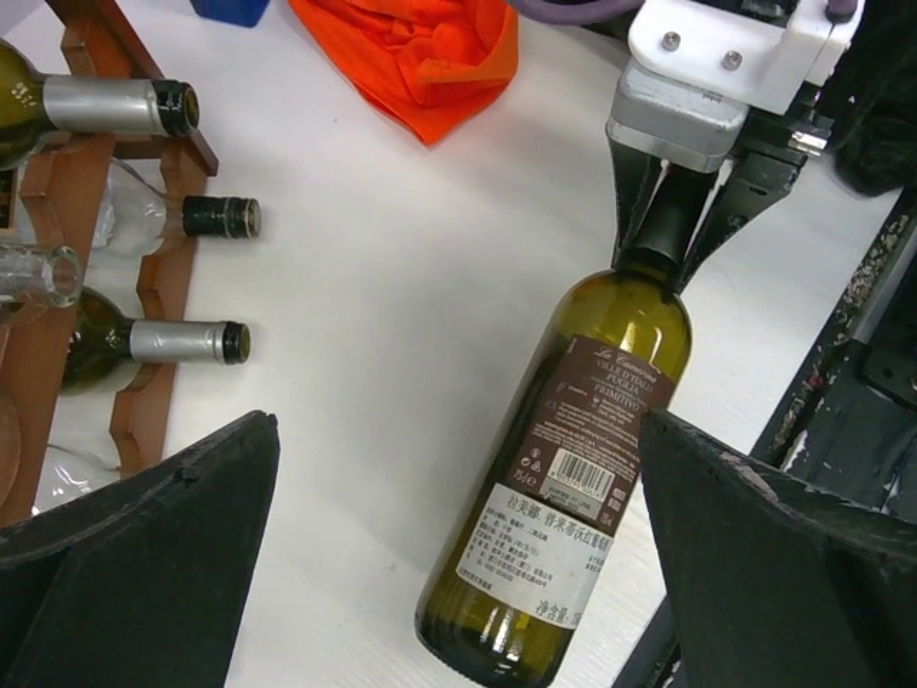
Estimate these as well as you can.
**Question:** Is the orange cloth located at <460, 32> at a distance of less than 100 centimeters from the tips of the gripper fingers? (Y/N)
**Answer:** Y

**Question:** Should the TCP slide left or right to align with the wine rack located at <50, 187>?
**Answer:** left

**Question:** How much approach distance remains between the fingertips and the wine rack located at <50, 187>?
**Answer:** about 17.9 centimeters

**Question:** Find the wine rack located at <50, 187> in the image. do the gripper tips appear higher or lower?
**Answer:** lower

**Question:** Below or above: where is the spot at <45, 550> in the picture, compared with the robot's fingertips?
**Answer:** below

